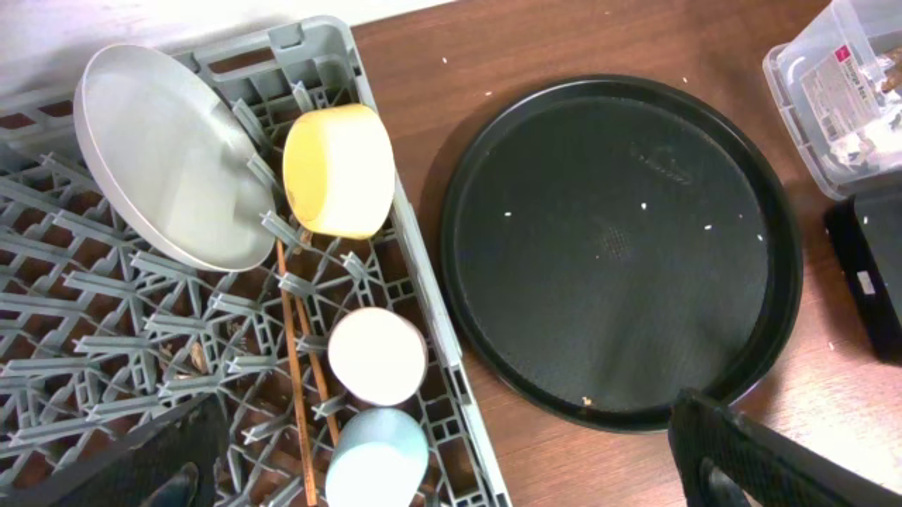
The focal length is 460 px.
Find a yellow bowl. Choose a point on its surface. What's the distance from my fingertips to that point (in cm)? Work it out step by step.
Where the fingertips would meet: pixel (447, 416), depth ~ 9.5 cm
Yellow bowl: pixel (340, 159), depth ~ 35.0 cm
Forward = object depth - fingertip depth = 35.0 - 9.5 = 25.5 cm
Right of the fingertips ~ -8.4 cm
Down from the fingertips ~ -10.6 cm
Total distance = sqrt(forward**2 + right**2 + down**2) = sqrt(25.5**2 + (-8.4)**2 + (-10.6)**2) = 28.9 cm
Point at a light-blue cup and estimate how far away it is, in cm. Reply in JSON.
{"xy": [381, 458], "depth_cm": 30.1}
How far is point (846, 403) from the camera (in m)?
0.447
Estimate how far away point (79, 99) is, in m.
0.285
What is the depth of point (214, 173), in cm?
41.0
